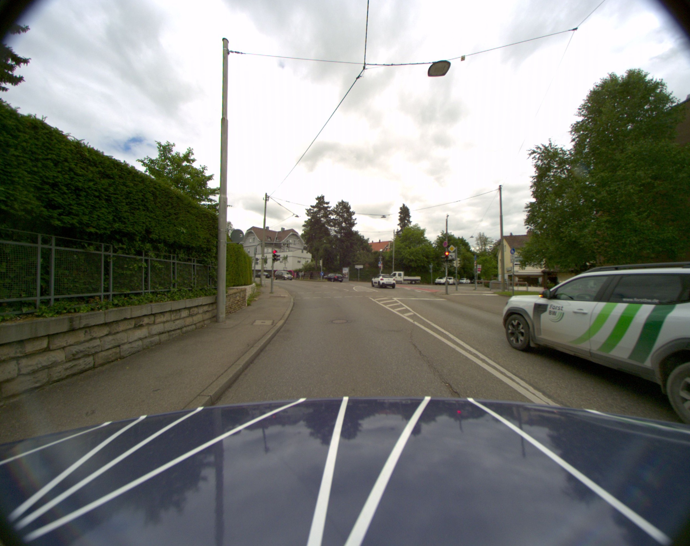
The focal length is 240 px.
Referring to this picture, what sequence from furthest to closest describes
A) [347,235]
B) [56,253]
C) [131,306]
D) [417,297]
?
[347,235]
[417,297]
[131,306]
[56,253]

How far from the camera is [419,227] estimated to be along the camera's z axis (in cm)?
4892

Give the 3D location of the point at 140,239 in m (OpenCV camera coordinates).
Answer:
(-3.82, -0.67, 4.49)

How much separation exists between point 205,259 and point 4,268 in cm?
420

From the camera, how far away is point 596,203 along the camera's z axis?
10159mm

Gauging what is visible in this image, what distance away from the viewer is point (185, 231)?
5.72m

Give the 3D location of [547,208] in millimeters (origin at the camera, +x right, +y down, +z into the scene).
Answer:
(9990, -3321, 12034)

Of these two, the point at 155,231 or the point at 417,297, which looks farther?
the point at 417,297

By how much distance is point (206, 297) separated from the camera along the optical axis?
274 inches

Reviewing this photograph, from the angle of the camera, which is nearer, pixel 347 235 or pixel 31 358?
pixel 31 358

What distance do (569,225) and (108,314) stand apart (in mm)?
16027

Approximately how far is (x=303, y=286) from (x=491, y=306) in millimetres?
19688

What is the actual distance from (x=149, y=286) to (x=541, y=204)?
54.9 feet

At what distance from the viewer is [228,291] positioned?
10.4 metres

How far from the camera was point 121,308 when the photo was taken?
4233 millimetres

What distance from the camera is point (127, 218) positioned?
411 cm

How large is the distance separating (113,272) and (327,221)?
46.6 meters

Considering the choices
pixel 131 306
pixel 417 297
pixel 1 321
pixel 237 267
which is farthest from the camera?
pixel 417 297

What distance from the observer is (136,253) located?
4.53 m

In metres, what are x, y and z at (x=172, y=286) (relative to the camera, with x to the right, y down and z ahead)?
(-3.94, 0.24, 5.50)

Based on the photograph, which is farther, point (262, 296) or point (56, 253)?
point (262, 296)

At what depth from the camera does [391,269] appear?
4623 cm

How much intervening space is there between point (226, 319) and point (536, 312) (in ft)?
27.1
